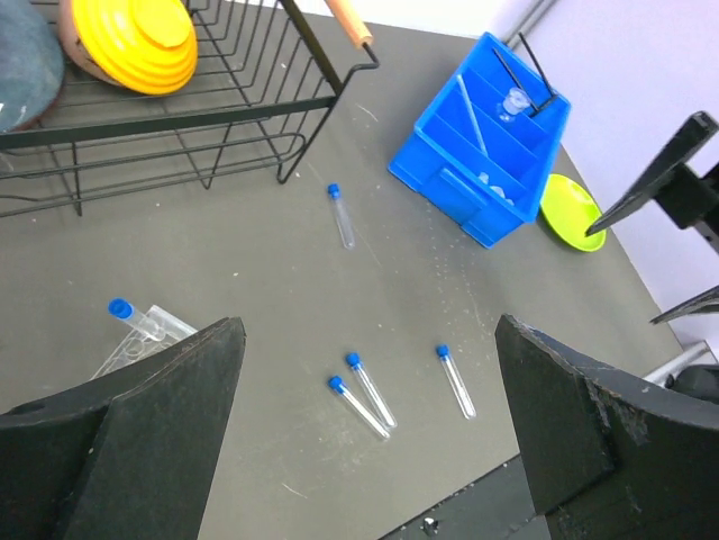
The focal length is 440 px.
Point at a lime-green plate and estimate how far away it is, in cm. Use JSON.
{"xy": [572, 213], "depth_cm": 75.6}
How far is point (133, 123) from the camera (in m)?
0.31
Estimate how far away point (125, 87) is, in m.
0.45
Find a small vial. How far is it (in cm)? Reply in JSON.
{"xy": [513, 104], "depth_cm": 67.9}
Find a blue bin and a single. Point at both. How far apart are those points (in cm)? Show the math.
Blue bin: pixel (449, 169), depth ~ 56.3 cm
Single: pixel (455, 381), depth ~ 51.3 cm
Gap in the image plane ~ 26.0 cm
Depth gap = 56.3 - 51.3 = 5.0 cm
Distance = sqrt(gap in the image plane**2 + depth gap**2) = sqrt(26.0**2 + 5.0**2) = 26.5 cm
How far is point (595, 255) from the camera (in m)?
0.75
